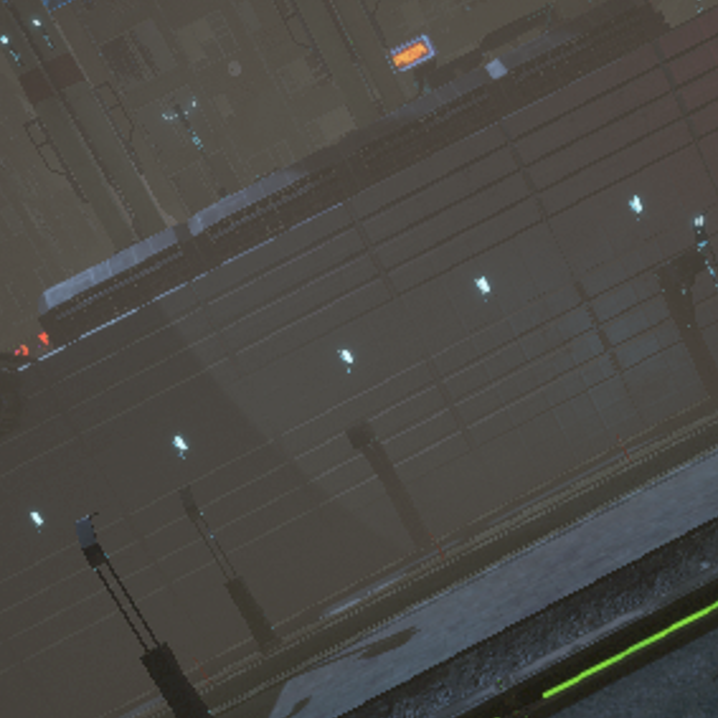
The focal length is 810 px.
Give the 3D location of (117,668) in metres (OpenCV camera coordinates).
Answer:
(-8.72, 11.44, 29.78)

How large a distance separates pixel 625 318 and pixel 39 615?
23526 millimetres

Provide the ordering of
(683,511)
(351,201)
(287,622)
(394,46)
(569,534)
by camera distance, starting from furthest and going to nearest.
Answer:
1. (394,46)
2. (351,201)
3. (287,622)
4. (569,534)
5. (683,511)

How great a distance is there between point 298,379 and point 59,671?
13.7 m

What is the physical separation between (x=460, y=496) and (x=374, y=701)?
1517 centimetres

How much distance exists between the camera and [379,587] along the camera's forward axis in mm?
25588

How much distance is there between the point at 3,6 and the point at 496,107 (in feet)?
62.1

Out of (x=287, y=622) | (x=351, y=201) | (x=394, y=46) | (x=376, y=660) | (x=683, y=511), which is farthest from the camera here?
(x=394, y=46)

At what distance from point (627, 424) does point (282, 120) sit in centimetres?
2254

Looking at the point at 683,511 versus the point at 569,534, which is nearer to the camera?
the point at 683,511

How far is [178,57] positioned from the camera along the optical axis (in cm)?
4255

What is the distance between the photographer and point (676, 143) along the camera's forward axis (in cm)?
2936

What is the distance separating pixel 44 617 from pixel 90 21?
2591 cm

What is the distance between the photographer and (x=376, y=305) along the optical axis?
97.7ft

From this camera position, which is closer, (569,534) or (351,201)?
(569,534)

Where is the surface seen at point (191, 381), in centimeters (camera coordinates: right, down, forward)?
(-562, 109, 3008)

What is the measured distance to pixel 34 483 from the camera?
30.3 meters

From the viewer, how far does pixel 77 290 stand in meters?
31.3

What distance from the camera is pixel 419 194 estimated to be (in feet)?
98.4

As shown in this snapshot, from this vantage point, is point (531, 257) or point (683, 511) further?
point (531, 257)

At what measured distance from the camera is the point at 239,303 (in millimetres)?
30137

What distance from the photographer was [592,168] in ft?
97.0

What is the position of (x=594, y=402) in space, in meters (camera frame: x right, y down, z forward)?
(8.69, 1.62, 29.12)
